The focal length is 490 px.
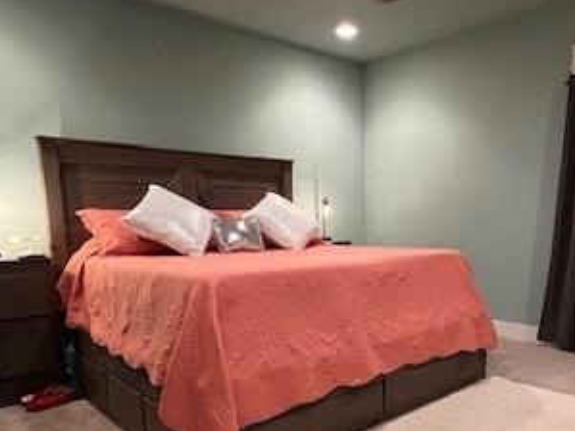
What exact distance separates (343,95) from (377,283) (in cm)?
327

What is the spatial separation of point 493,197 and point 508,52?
1156 mm

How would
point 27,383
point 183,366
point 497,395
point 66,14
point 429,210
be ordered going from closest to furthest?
point 183,366 → point 497,395 → point 27,383 → point 66,14 → point 429,210

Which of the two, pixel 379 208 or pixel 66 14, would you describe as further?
pixel 379 208

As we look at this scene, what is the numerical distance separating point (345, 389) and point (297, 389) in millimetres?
324

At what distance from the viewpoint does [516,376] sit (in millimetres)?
2935

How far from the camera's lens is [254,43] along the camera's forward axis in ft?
15.5

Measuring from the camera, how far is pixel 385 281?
2.44 m

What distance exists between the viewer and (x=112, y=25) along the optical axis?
4.07m

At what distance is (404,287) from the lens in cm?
252

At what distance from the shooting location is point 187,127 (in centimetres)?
432

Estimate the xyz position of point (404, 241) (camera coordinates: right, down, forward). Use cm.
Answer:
(124, 29, 499)

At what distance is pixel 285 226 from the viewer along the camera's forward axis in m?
3.80

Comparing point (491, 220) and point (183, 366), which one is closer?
point (183, 366)

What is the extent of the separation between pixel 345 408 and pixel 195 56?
126 inches

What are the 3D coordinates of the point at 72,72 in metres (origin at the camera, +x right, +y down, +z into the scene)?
(-1.40, -0.91, 3.90)

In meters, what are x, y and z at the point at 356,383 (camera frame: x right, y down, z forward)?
(0.33, 0.79, 2.17)

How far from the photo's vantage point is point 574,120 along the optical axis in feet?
11.7

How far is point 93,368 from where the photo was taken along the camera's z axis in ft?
9.62

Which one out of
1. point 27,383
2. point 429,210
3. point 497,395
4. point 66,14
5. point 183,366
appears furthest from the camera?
point 429,210

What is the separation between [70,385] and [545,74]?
404 centimetres

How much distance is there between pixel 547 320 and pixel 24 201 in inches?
152

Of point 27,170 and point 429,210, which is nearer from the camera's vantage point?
point 27,170
